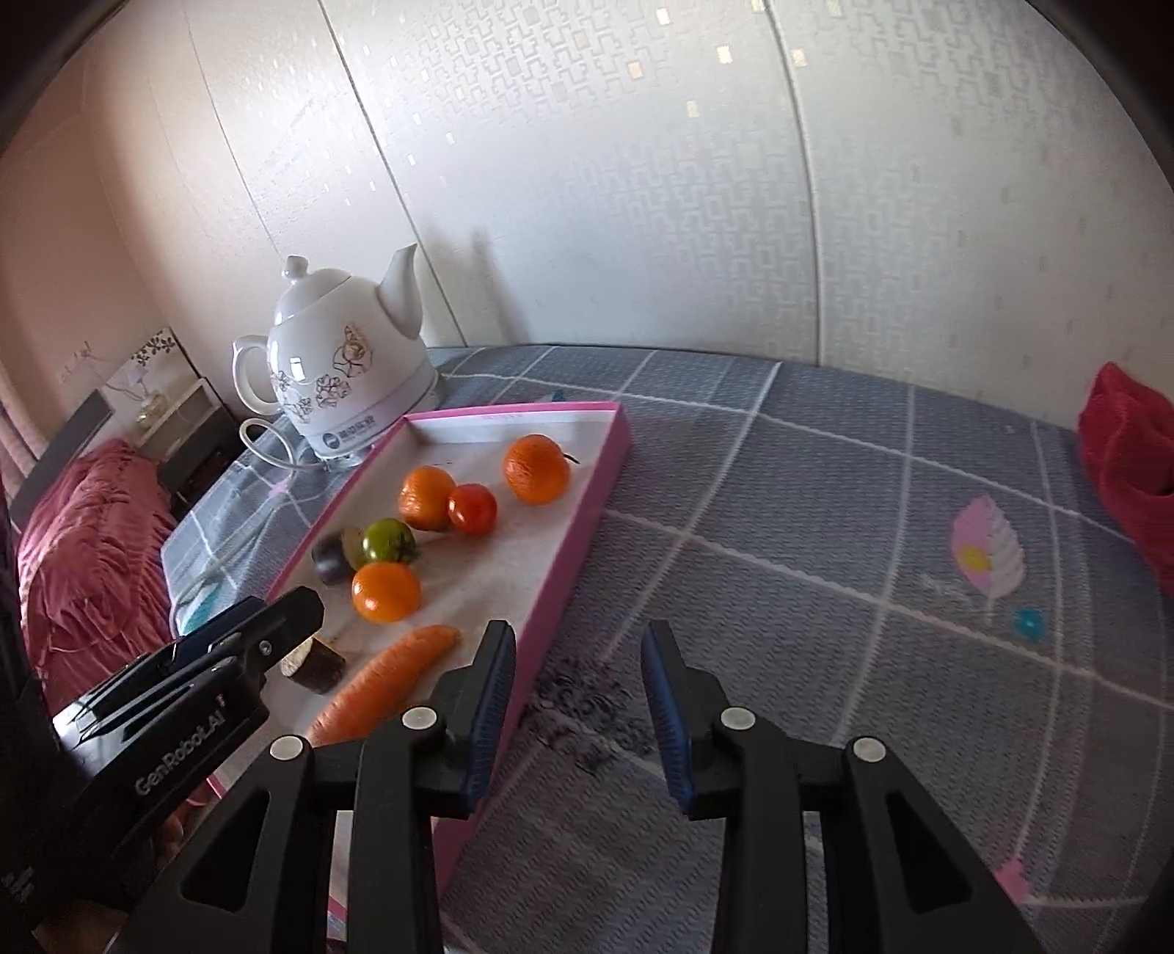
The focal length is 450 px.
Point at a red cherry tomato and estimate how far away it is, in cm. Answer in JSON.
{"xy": [470, 501], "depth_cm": 25.0}
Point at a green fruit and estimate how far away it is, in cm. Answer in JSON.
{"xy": [389, 541], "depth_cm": 24.3}
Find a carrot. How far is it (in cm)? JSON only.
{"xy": [376, 693], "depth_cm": 18.1}
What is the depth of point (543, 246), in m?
0.35
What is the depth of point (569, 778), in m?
0.16
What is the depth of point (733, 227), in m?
0.26
